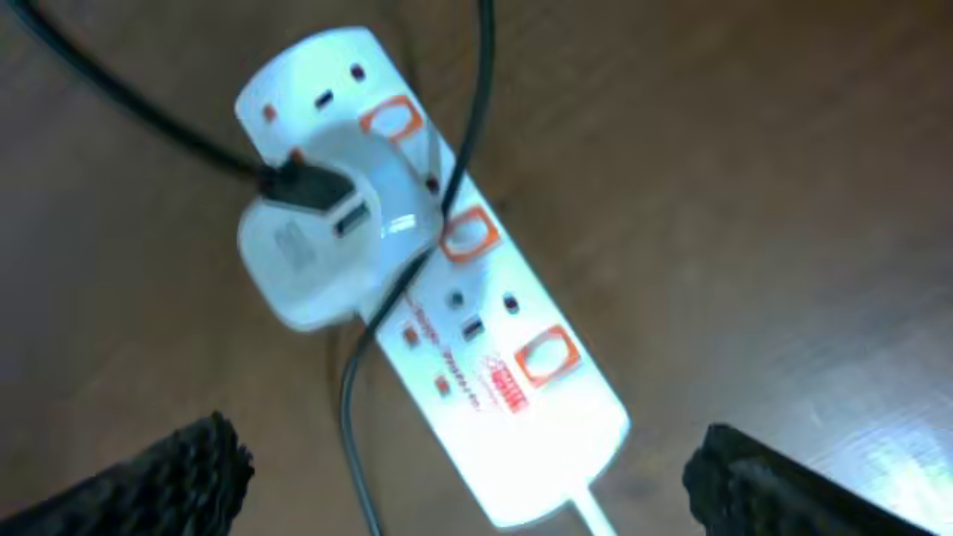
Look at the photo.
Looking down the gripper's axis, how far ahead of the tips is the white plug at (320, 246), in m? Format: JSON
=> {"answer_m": 0.078}
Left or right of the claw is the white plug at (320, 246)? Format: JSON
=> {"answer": "left"}
